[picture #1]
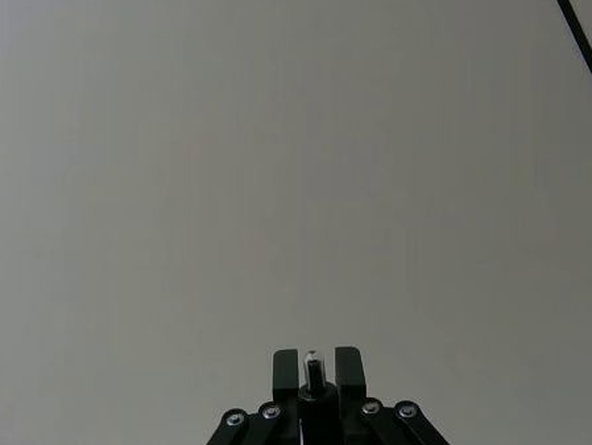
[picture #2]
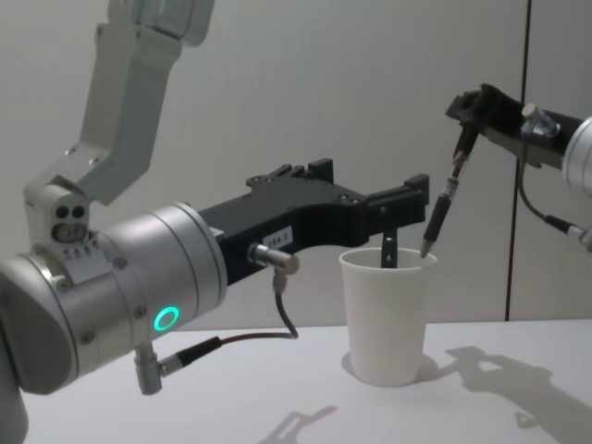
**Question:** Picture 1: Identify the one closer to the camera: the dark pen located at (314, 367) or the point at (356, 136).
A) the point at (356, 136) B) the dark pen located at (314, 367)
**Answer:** B)

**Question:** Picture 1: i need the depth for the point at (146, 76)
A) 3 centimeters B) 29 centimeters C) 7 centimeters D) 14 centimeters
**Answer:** B)

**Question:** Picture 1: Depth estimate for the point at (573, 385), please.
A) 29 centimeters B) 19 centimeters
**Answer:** A)

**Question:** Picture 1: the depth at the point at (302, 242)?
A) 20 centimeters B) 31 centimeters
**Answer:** B)

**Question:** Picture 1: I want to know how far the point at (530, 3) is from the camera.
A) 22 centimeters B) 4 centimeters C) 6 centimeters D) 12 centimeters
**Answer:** A)

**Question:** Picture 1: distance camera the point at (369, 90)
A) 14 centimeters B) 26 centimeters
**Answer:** B)

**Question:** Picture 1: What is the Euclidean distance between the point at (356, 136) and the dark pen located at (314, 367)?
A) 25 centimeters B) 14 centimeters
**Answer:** B)

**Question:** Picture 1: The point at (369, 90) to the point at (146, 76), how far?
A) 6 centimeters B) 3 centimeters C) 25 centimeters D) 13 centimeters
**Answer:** D)

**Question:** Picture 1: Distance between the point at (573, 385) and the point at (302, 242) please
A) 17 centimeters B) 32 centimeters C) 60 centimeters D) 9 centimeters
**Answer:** A)

